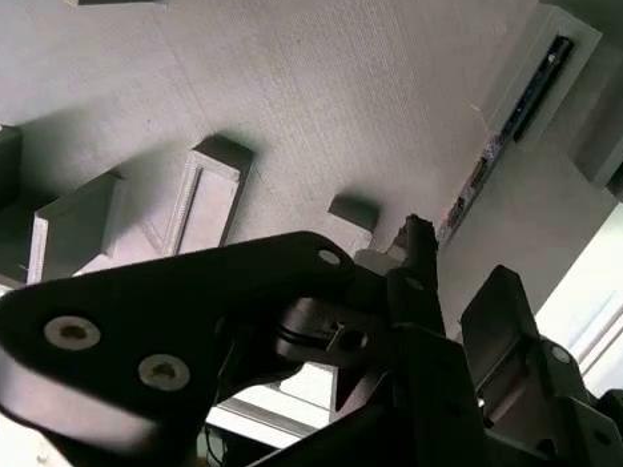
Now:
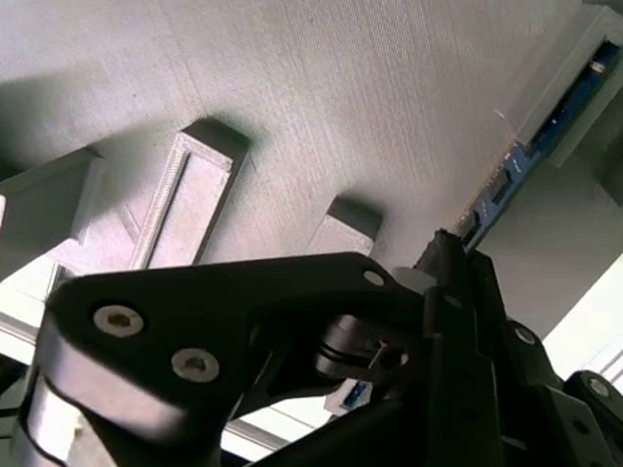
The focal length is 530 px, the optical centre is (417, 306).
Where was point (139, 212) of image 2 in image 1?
[160, 225]
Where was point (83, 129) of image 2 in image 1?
[105, 155]
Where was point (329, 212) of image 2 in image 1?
[330, 210]
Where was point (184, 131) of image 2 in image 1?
[195, 149]
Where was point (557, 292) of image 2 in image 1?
[545, 266]
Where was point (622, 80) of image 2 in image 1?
[578, 68]
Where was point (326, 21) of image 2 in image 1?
[312, 40]
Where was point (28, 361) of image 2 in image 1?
hidden
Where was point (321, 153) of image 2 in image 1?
[318, 158]
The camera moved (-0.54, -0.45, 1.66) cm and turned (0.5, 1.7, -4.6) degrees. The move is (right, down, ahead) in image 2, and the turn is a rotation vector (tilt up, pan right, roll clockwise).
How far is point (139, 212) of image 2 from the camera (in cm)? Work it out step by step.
Same point in image 1: (160, 225)
Lens distortion: small
Without the rotation = (160, 225) rotated by (-0.5, -1.7, 4.6) degrees = (148, 207)
Disparity in x = 148 - 139 = 9 px, too small to triangulate
Estimated depth: about 17.4 cm
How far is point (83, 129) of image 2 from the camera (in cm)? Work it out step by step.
Same point in image 1: (105, 155)
Lens distortion: small
Without the rotation = (105, 155) rotated by (-0.5, -1.7, 4.6) degrees = (98, 132)
Disparity in x = 98 - 83 = 15 px
Pixels from centre = 98 - 417 = -319 px
Depth = (focal length * move right - pixels from centre * move ahead) / disparity = (530 * (-0.54) - (-319) * 1.66) / 15 = (-286.2 - (-529.54)) / 15 = 243.34 / 15 = 16.2 cm
